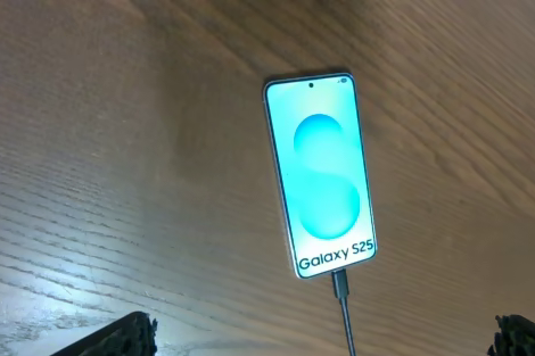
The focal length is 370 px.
### How wide do my fingers need to spread to hold the phone?
Probably around 6.9 cm.

### Need to know how long the phone is before moving on.
It comes to about 14.3 cm.

### What depth would a depth sensor at the camera report for the phone?
It's roughly 26.4 cm from the lens.

